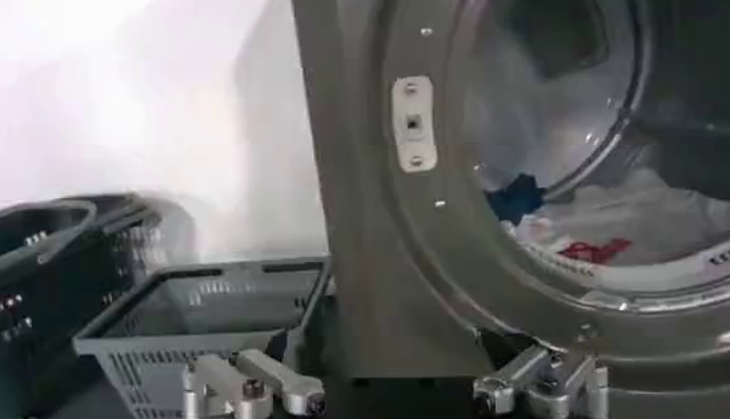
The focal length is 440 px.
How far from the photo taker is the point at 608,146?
113 millimetres

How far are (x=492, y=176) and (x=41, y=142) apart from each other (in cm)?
13.0

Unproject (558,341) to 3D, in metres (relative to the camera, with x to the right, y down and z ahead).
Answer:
(0.023, 0.015, 0.052)

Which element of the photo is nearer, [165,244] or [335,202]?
[335,202]

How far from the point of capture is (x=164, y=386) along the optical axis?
3.47 inches

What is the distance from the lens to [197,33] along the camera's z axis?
11.3cm

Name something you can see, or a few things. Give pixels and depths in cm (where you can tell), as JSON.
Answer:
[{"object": "dryer", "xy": [345, 153], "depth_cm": 4.4}, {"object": "clothes", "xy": [626, 221]}]

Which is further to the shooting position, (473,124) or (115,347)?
(473,124)

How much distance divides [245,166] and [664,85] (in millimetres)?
110

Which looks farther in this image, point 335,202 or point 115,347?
point 115,347

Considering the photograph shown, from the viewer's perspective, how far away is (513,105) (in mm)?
117

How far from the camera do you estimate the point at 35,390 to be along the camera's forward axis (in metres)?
0.10

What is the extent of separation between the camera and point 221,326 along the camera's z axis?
0.11 meters

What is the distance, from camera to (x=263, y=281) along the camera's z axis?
0.11 metres

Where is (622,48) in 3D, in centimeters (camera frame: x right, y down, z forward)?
(6.4, -4.0, 10.8)

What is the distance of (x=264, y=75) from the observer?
11.7 centimetres

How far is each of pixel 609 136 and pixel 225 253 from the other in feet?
0.38
